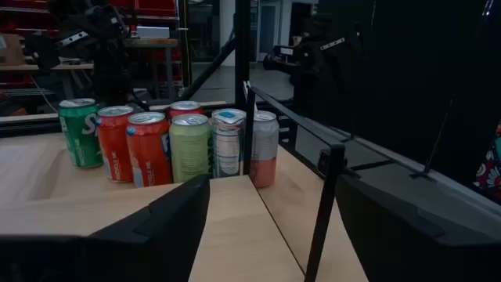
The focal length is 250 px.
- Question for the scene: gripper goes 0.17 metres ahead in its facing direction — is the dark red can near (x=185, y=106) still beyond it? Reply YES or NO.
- YES
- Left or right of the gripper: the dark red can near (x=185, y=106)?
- left
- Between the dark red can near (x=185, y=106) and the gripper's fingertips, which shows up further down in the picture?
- the gripper's fingertips
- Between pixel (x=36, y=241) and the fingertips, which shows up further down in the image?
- pixel (x=36, y=241)
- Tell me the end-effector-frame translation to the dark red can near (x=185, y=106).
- left 0.133 metres, down 0.039 metres, forward 0.356 metres
